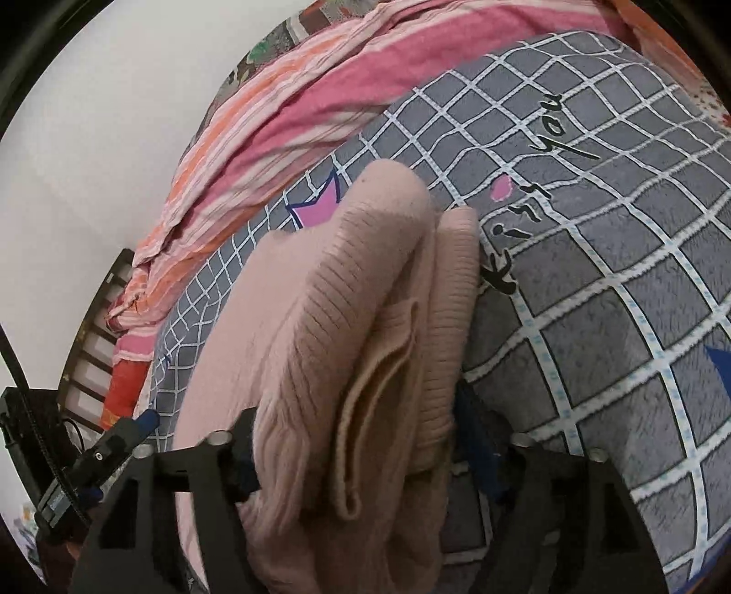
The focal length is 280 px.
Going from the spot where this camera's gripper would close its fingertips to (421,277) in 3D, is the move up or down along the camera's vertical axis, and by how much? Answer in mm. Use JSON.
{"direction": "up", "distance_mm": 49}

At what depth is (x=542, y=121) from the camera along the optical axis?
152 millimetres

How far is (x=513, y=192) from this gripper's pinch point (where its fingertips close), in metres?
0.142

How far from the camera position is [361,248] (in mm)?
92

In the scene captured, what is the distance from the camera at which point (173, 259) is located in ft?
1.671

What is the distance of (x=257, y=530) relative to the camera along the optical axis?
62 mm

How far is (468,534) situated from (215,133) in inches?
21.23

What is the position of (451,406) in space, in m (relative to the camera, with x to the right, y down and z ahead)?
(0.029, 0.035, 0.096)

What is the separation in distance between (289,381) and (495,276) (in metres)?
0.100

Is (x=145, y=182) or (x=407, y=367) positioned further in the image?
(x=145, y=182)

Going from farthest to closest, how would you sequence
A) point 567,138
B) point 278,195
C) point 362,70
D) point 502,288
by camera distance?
point 278,195
point 362,70
point 567,138
point 502,288

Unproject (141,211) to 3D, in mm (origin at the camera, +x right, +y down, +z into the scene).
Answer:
(-946, -410, 819)

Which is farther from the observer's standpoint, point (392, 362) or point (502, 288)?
point (502, 288)

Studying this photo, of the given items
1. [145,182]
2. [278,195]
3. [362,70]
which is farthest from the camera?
[145,182]

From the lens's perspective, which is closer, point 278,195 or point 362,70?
point 362,70

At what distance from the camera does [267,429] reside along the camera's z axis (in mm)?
72

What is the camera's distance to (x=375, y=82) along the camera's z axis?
24.6 cm

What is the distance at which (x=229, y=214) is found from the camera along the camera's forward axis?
413 millimetres

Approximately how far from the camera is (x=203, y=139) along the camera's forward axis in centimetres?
36.9

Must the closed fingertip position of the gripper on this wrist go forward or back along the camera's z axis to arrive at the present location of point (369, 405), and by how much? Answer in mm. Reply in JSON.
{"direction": "back", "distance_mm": 46}

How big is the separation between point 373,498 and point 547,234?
0.439 ft

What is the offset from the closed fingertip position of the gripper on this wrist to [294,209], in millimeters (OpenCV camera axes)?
(-98, -165, 201)

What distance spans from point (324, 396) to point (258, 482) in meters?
0.035

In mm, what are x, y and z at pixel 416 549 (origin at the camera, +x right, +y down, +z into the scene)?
(17, 90, 77)

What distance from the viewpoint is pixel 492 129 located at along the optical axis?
180 millimetres

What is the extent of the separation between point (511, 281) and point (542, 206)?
0.054 m

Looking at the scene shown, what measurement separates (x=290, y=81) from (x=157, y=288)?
0.625m
